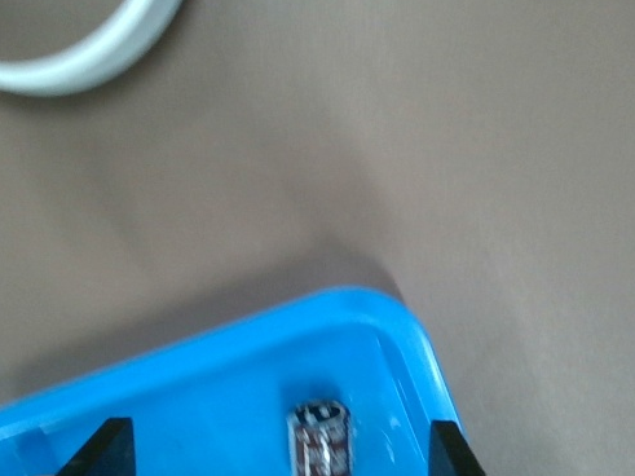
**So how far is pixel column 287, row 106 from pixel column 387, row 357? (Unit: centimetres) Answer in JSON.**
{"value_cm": 12.9}

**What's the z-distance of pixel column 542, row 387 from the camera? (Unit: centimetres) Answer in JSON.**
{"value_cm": 24.1}

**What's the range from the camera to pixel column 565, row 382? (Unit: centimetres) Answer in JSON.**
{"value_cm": 24.0}

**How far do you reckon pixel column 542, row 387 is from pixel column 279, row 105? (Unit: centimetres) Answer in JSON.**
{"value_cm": 18.5}

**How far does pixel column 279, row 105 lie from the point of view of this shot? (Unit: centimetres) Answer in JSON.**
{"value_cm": 23.6}

